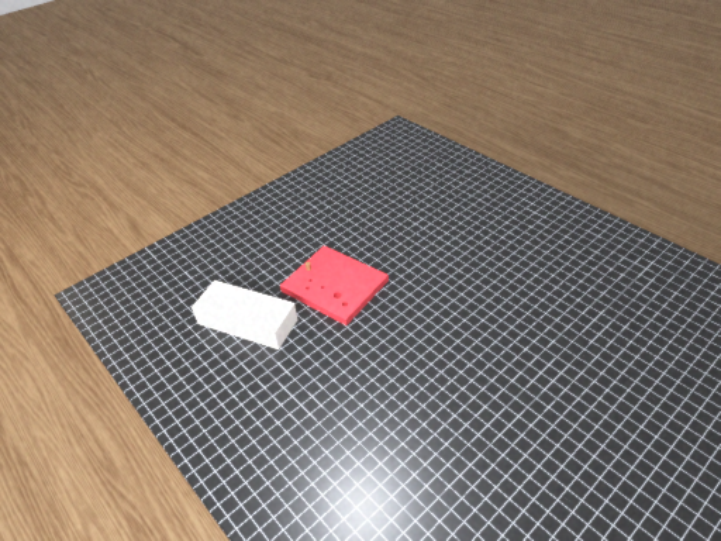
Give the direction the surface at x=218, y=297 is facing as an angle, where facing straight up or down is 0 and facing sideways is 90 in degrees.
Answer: 0
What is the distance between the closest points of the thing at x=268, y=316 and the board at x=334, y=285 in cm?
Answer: 3.3
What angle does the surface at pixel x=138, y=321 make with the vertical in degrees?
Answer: 90
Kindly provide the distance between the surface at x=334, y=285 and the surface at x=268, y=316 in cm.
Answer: 12.9
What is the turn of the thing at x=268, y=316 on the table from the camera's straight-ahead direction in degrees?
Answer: 64
